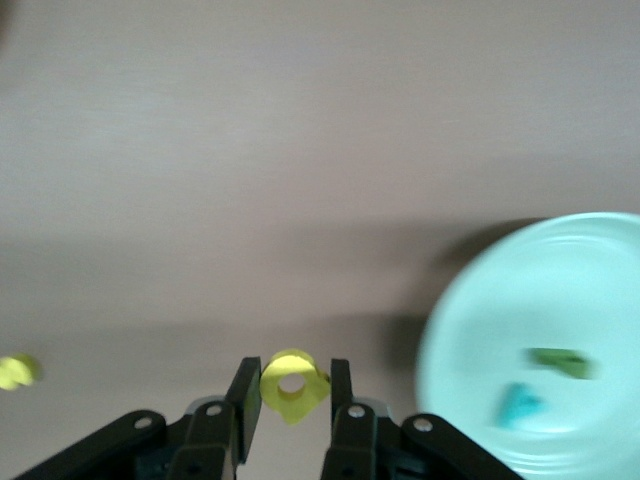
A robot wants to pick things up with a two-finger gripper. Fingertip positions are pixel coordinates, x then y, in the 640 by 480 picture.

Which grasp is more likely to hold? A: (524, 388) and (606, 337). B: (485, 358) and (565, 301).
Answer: A

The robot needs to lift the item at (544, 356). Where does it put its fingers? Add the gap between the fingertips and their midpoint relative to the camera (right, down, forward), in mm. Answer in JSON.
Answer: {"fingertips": [[560, 379], [565, 335]], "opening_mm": 32, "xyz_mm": [162, 78, 258]}

